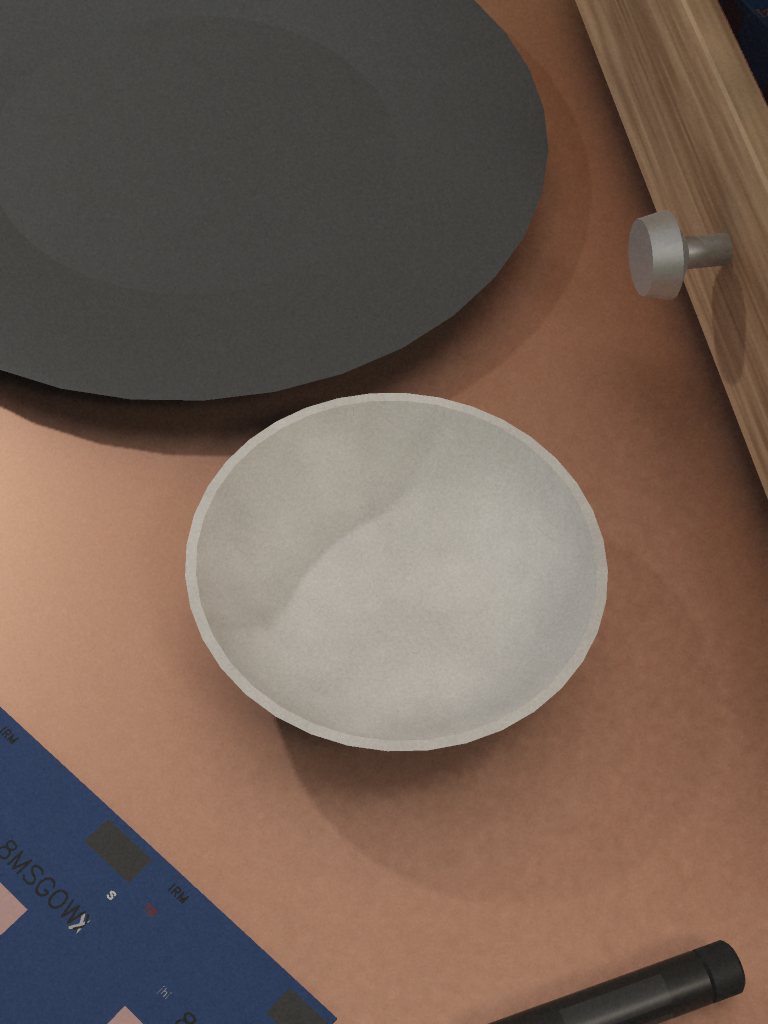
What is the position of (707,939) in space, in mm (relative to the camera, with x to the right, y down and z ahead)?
(84, 111, 380)

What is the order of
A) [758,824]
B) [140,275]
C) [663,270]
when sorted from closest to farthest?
[758,824], [663,270], [140,275]

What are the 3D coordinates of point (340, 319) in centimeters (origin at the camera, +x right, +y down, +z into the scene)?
(-1.4, -6.3, 48.0)

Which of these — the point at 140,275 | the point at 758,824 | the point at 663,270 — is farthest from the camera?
the point at 140,275

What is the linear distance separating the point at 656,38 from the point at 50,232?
219 mm

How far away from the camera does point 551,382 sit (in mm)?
483

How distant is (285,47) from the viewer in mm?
568

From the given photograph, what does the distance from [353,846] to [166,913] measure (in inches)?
2.13

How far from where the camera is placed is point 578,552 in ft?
1.378

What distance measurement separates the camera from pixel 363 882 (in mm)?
385

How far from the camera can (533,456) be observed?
0.433 metres

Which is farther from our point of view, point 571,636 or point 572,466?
point 572,466

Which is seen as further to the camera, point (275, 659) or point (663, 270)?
point (663, 270)

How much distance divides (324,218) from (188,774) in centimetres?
21.3

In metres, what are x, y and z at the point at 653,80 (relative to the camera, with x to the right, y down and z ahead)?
(0.093, -0.149, 0.505)

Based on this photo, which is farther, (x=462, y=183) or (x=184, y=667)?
(x=462, y=183)

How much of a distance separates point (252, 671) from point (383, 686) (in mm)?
39

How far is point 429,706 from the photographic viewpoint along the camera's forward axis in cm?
40.7

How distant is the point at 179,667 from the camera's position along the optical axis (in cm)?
41.9

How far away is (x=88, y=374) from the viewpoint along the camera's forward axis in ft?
1.509

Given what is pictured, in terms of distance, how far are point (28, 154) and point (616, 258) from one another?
215 mm

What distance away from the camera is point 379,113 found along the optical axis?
21.59 inches

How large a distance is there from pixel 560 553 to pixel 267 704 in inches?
3.95
